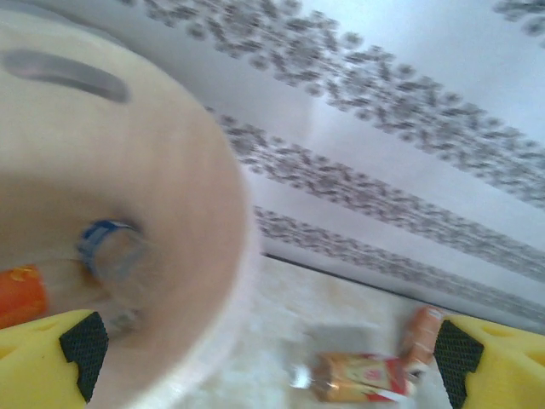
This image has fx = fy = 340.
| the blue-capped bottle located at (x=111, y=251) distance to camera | 35.7 cm |
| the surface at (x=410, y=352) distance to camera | 57.7 cm |
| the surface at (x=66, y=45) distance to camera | 24.1 cm |
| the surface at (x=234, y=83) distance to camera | 32.4 cm |
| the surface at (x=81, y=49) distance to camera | 24.5 cm |
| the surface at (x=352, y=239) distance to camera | 54.4 cm |
